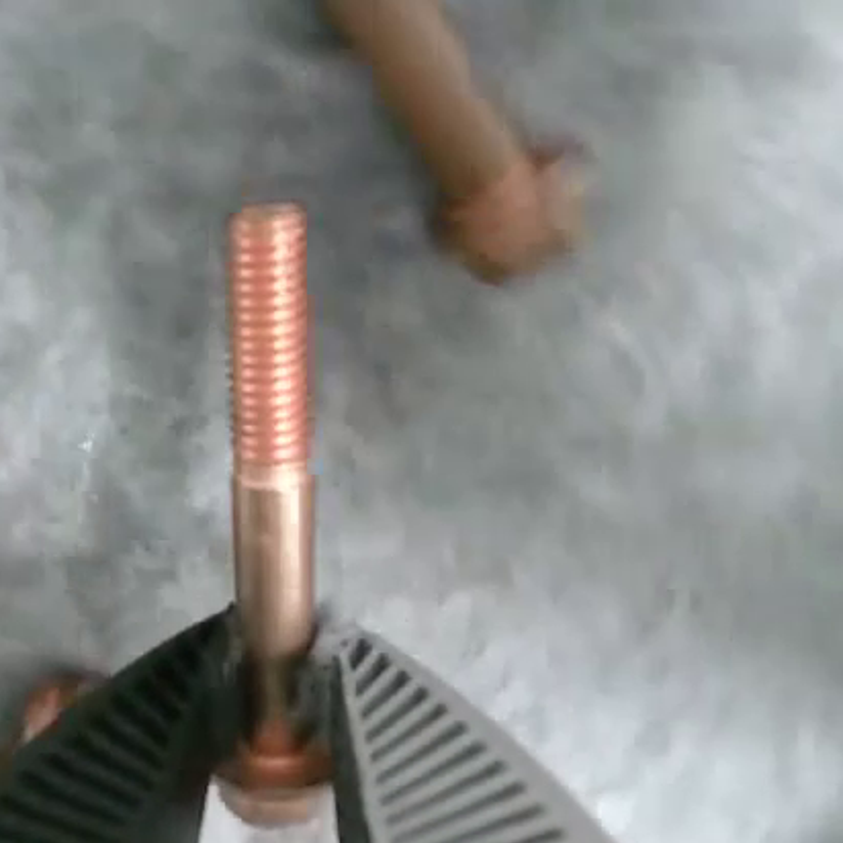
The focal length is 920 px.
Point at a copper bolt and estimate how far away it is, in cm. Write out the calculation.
Position in the image: (277, 762)
Endpoints: (276, 205), (276, 792)
Size in pixels = 792 - 205 = 587 px
Actual size ≈ 7.2 cm
Distance from the camera = focal length × actual size / size in pixels = 920 × 7.2 / 587 = 11.3 cm
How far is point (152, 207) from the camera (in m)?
0.118
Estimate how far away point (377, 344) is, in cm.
12.9
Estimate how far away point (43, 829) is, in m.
0.089
